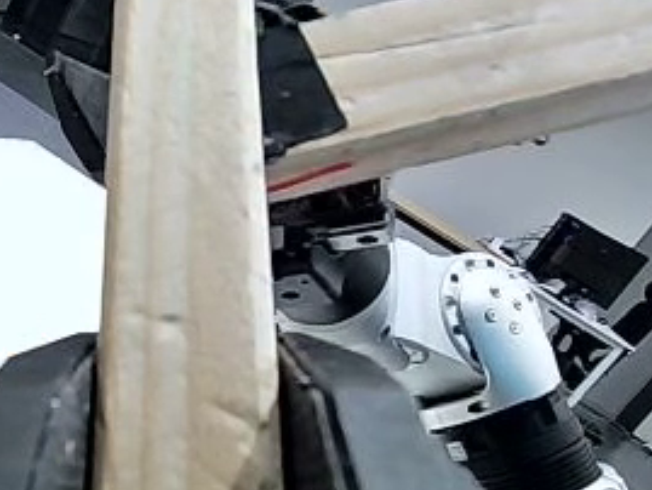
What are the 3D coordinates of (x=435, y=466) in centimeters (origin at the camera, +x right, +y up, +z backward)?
(1.0, -2.0, -6.6)

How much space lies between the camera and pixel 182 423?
76mm

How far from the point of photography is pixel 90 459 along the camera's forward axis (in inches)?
2.90

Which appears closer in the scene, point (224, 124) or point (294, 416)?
point (294, 416)

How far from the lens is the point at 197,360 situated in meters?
0.080

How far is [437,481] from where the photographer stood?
0.212 feet

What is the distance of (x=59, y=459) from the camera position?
0.064m

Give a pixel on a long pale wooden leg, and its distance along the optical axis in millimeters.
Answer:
(175, 23), 104 millimeters

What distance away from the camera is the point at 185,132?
97 millimetres

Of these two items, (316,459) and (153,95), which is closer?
(316,459)

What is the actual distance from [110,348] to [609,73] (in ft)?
0.375

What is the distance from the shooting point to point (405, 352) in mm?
302

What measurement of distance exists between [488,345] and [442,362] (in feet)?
0.070

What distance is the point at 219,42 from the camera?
0.105 metres

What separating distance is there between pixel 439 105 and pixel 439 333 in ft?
0.574

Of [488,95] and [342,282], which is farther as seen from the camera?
[342,282]

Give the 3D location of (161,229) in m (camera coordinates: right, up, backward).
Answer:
(-0.020, 0.002, -0.088)
